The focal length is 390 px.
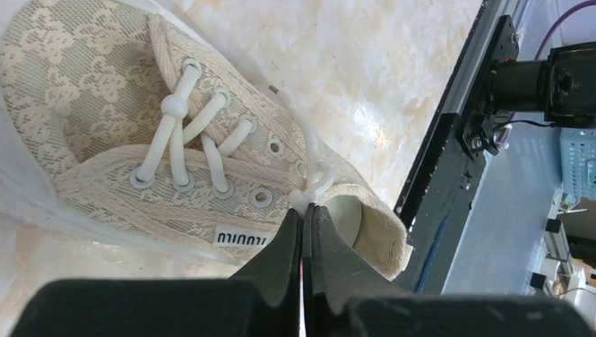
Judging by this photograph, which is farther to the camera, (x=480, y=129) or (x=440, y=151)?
(x=480, y=129)

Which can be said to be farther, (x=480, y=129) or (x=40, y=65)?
(x=480, y=129)

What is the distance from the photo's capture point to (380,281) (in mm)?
81

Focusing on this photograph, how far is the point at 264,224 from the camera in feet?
0.551

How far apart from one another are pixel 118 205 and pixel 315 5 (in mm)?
193

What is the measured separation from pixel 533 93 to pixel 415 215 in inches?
7.96

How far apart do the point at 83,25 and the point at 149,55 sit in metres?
0.026

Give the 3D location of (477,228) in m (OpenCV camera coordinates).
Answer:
(0.245, 0.083, 0.521)

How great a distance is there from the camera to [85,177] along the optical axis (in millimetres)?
133

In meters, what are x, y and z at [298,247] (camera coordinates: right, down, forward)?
(0.000, 0.021, 0.103)

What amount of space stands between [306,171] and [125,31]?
8.9 cm

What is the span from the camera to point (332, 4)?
0.912 ft

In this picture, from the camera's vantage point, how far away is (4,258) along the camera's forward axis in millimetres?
161

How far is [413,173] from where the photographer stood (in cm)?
40.6

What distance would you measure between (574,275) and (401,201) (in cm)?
82.4

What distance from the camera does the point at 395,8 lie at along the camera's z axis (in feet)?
1.099

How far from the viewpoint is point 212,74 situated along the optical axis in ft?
0.526

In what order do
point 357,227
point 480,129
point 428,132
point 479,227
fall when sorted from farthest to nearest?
point 479,227 > point 480,129 > point 428,132 > point 357,227

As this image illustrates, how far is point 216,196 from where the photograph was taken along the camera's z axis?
0.527 feet

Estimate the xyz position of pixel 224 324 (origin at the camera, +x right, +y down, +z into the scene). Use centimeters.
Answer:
(-0.6, 1.3, 3.2)

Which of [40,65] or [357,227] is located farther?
[357,227]

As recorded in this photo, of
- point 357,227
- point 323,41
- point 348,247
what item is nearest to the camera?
point 348,247

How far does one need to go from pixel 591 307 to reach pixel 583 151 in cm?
41.2
